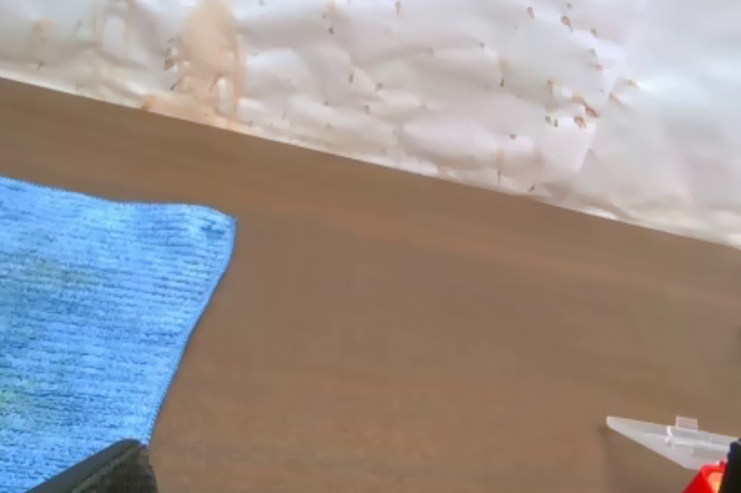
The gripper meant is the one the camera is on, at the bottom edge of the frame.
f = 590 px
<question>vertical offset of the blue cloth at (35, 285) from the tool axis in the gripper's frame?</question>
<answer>Down 8.4 centimetres</answer>
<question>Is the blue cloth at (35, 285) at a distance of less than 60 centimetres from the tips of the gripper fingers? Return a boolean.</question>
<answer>True</answer>
